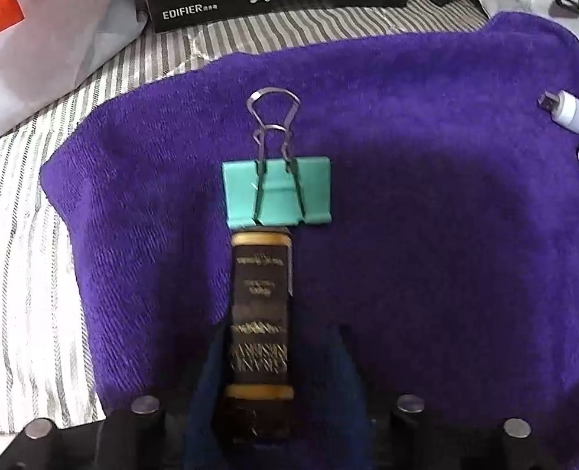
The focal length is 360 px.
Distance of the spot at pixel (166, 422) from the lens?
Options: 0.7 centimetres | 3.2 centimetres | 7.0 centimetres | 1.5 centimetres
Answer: 7.0 centimetres
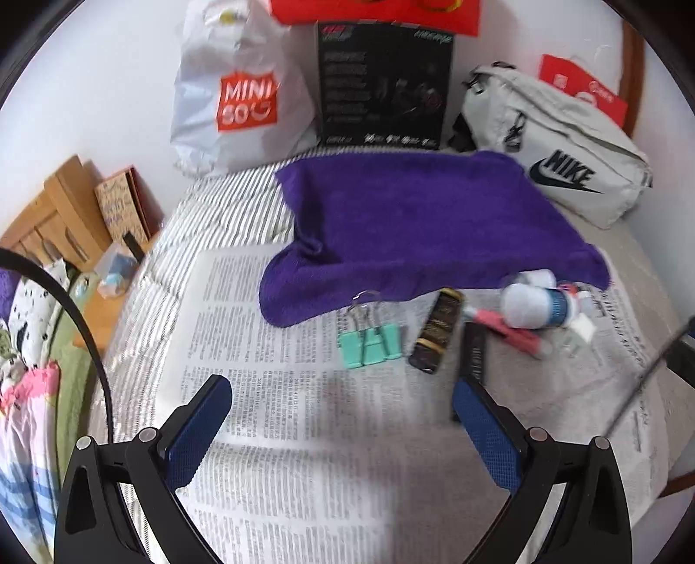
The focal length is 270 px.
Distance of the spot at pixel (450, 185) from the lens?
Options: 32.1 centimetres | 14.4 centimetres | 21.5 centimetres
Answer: 32.1 centimetres
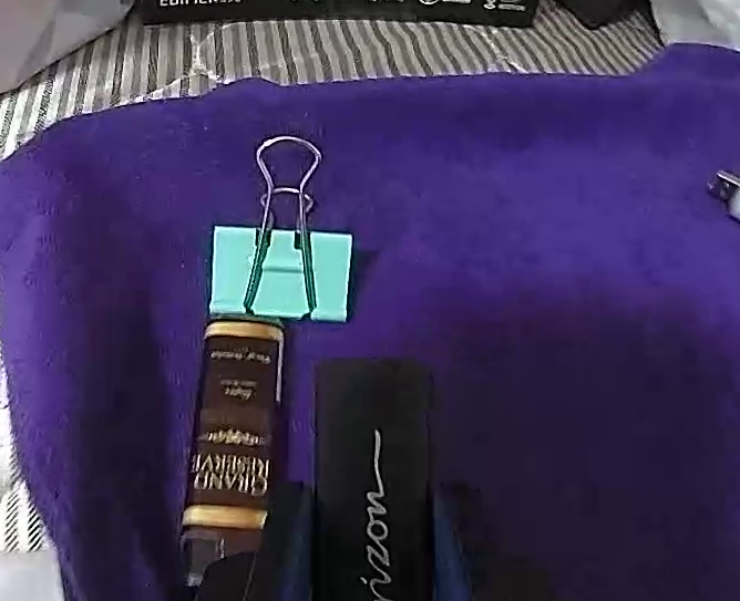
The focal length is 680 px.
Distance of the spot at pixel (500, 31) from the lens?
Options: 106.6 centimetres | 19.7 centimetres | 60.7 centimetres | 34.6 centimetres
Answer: 34.6 centimetres
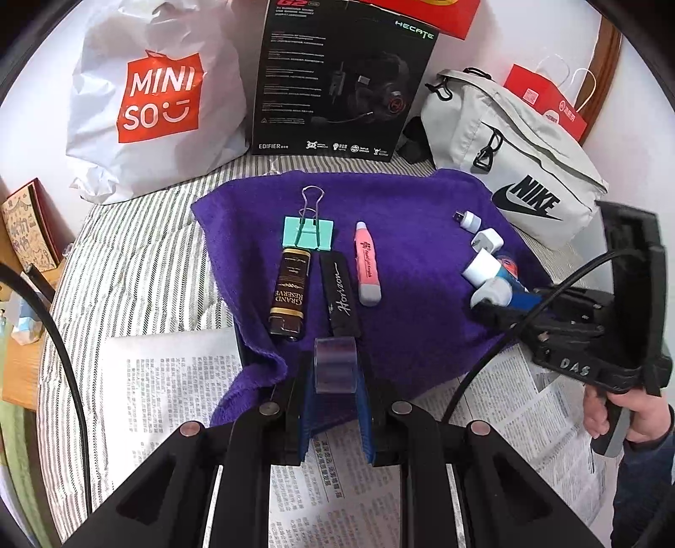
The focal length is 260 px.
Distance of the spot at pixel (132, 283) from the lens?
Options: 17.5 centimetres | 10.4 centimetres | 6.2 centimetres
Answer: 17.5 centimetres
